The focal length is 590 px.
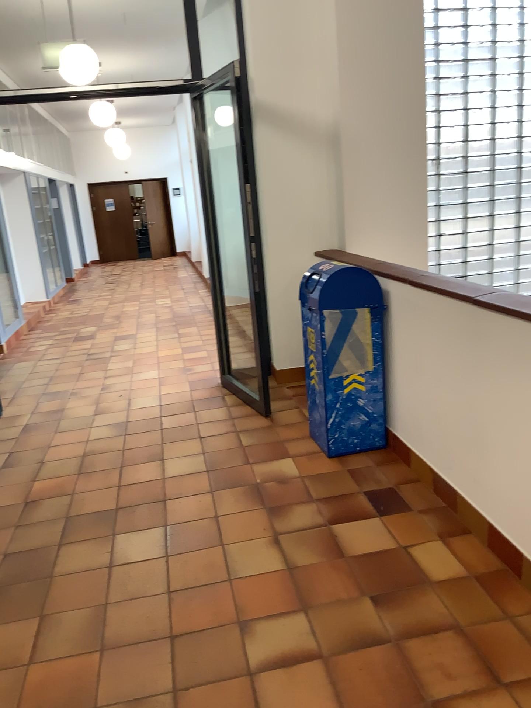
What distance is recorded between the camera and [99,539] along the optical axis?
9.02 feet

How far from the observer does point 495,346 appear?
232 cm

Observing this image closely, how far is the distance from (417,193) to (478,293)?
2213 millimetres

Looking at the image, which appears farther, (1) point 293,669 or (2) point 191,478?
(2) point 191,478

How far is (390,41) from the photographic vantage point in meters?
4.12

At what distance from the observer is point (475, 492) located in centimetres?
258

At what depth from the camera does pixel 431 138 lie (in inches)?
167

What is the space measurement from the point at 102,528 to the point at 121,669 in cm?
94

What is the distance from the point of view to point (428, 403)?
9.80ft

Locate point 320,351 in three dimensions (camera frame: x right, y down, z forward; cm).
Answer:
(32, 3, 335)

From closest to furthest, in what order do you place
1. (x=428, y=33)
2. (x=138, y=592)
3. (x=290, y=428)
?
(x=138, y=592) → (x=290, y=428) → (x=428, y=33)

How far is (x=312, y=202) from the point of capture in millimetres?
4504

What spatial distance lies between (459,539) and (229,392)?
2.37m

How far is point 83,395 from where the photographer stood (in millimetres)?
4840

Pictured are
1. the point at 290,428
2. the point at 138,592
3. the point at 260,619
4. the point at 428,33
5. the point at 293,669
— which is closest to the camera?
the point at 293,669

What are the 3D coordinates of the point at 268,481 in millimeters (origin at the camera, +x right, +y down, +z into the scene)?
(22, 730, 3180)

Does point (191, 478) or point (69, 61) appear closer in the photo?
point (191, 478)

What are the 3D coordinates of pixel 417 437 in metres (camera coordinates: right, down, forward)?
(0.83, 0.49, 3.18)

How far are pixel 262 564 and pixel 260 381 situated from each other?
2202 millimetres

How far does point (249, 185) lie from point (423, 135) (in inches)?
57.8

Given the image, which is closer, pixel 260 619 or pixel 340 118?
pixel 260 619

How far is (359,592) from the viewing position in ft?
7.37

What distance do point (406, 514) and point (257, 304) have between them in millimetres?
1802
